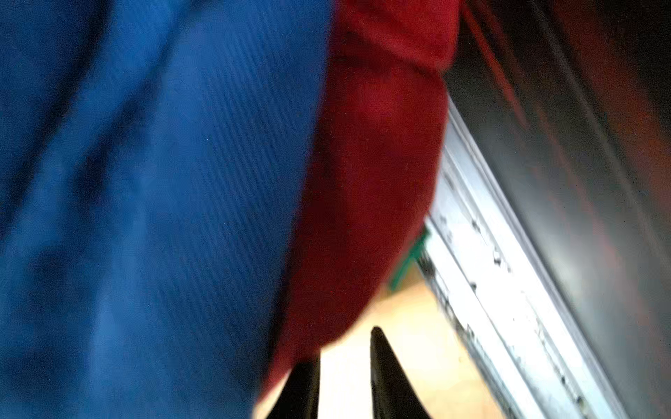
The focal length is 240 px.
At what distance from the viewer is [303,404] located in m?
0.06

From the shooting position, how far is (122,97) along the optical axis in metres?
0.05

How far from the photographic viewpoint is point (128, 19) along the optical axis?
1.87 inches

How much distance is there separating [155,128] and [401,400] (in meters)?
0.08

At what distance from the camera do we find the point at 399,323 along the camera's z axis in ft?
0.36

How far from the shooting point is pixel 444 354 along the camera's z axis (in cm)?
10.8

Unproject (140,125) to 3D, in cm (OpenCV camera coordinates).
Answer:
(-4.1, -1.6, 4.9)

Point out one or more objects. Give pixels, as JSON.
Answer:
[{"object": "metal rail", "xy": [490, 254]}, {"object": "dark red cloth", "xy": [377, 163]}]

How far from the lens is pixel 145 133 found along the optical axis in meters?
0.05

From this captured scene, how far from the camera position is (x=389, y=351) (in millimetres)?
74

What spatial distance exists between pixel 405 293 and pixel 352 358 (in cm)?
5.4

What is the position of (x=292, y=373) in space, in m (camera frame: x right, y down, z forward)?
(-0.014, 0.047, 0.070)

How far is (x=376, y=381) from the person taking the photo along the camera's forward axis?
67mm

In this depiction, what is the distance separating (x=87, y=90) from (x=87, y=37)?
0.39 inches

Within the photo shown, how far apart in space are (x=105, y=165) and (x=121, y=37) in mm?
24
